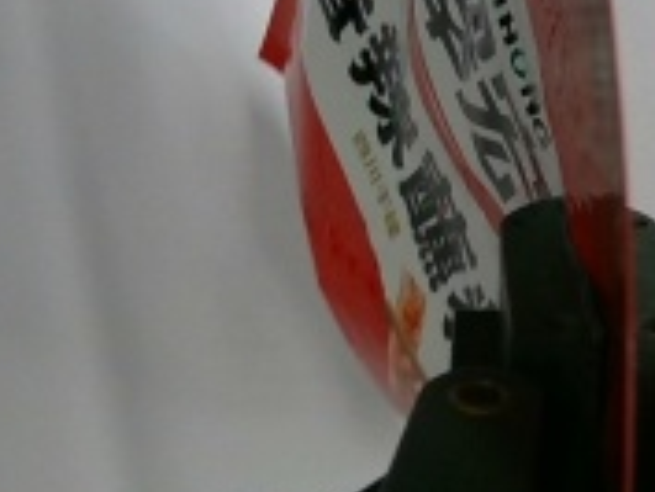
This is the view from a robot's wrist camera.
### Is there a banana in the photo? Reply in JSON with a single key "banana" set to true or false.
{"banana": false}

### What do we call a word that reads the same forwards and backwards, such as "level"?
Such a word is called a palindrome.

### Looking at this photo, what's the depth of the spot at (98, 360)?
Approximately 10.7 inches.

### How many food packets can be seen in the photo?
There is one packet in the photo.

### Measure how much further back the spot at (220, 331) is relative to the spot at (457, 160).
Approximately 5.3 inches.

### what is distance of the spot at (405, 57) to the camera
Approximately 6.4 inches.

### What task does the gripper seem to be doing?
It seems to be gripping and holding a packaged item.

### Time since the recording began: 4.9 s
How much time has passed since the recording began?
4.9 seconds have passed since the recording began.

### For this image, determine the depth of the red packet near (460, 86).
Approximately 5.3 inches.

